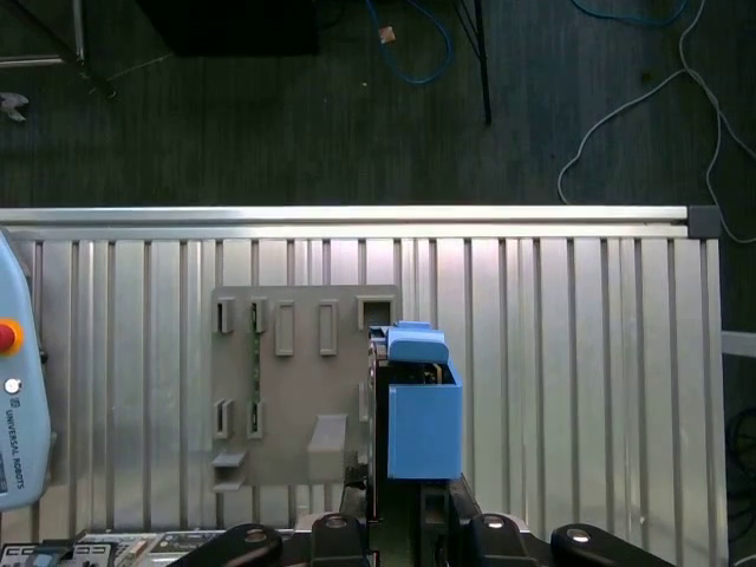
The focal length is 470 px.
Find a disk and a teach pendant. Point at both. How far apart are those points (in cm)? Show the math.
Disk: at (415, 408), depth ≈ 11.9 cm
Teach pendant: at (19, 401), depth ≈ 46.5 cm
Difference in the image plane ≈ 38.0 cm
Depth difference = 46.5 − 11.9 = 34.6 cm
Distance = √(difference in the image plane² + depth difference²) = √(38.0² + 34.6²) = 51.4 cm
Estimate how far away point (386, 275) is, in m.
0.525
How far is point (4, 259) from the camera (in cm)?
46.6
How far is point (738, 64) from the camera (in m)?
1.408
